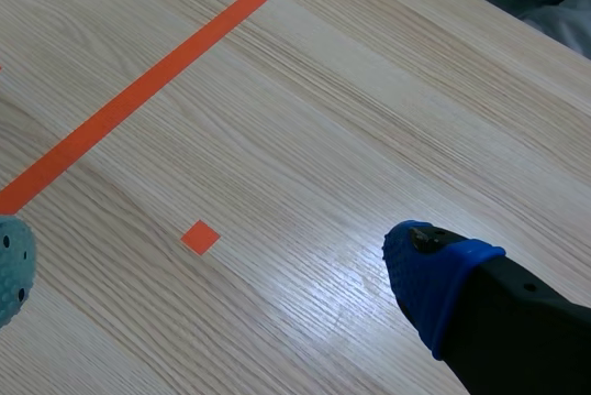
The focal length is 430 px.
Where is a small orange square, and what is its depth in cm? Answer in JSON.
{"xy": [202, 237], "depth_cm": 29.8}
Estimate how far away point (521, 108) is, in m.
0.389
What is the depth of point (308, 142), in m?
0.342
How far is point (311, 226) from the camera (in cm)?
31.3
